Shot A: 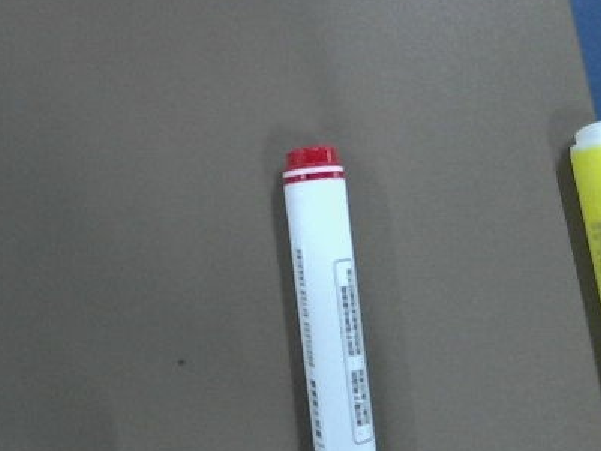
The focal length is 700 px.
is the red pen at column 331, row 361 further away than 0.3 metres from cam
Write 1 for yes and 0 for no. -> 0
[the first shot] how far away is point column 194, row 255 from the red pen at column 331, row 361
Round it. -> about 0.05 metres
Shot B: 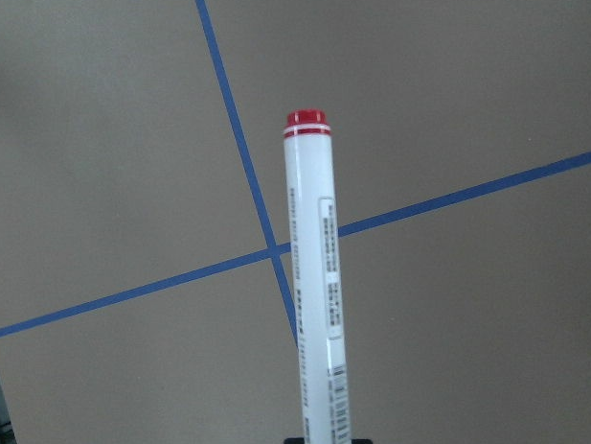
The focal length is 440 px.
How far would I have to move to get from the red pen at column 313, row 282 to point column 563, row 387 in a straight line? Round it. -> about 0.39 metres
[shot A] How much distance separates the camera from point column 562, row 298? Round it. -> about 0.19 metres
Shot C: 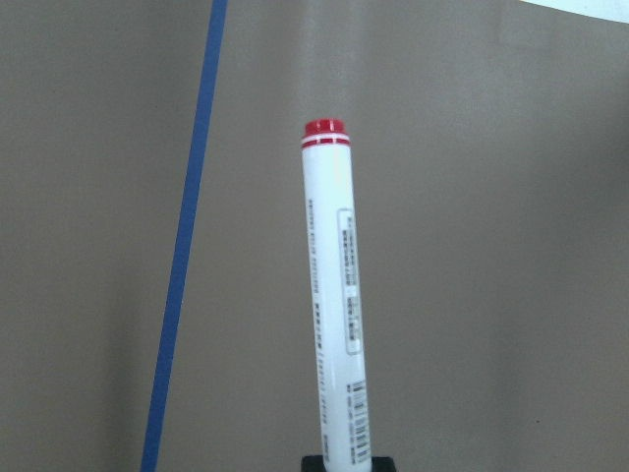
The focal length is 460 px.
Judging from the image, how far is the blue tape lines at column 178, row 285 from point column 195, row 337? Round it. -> about 0.04 metres
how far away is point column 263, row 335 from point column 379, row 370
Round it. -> about 0.09 metres
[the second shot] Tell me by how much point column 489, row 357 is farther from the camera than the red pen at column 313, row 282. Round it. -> about 0.29 metres
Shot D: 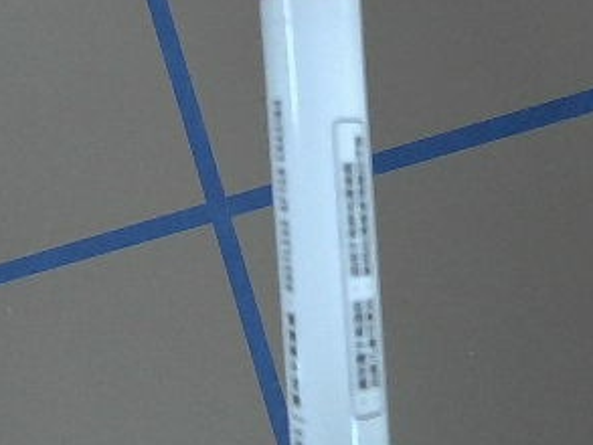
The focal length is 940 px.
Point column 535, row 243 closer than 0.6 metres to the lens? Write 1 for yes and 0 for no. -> 1
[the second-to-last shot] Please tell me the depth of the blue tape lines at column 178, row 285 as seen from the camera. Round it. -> about 0.31 metres
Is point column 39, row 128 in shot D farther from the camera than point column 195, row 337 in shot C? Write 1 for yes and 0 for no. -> 1
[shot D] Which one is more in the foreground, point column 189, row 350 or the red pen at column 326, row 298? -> the red pen at column 326, row 298
